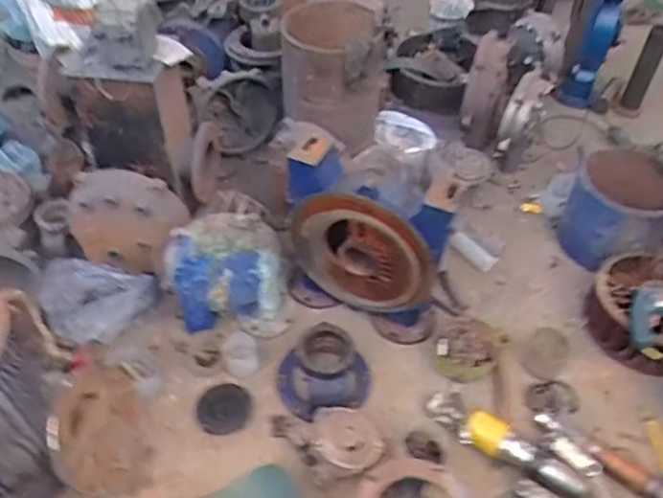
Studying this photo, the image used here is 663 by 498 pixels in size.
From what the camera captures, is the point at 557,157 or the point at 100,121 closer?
the point at 100,121

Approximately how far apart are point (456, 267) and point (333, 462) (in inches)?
28.18

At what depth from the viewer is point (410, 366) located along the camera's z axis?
1668mm

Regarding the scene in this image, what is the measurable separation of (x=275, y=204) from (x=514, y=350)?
0.844 metres

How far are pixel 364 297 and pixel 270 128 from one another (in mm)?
772

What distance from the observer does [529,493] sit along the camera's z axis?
143.4 cm

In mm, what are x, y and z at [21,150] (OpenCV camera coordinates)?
(-995, -315, 2028)

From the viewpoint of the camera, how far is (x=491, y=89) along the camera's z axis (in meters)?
2.194

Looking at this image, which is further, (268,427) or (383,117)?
(383,117)

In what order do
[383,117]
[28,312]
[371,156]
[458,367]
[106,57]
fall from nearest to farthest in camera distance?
[28,312], [106,57], [458,367], [371,156], [383,117]

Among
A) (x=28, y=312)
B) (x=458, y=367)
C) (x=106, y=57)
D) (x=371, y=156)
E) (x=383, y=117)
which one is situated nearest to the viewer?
(x=28, y=312)

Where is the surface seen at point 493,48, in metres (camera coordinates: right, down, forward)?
(0.591, -0.730, 2.299)

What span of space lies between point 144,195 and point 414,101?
1.379 m

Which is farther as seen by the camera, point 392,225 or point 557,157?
point 557,157

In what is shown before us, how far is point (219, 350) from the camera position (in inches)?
64.94

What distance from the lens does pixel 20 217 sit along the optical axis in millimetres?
1828

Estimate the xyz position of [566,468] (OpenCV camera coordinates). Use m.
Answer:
(0.540, 0.505, 1.451)

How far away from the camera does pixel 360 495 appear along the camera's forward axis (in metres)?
1.346

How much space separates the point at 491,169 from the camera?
2139 mm

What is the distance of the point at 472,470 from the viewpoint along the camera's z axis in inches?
57.61

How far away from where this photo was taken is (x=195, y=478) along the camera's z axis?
1459 millimetres

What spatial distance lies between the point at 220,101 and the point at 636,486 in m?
1.613

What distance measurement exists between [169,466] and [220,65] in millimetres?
1385
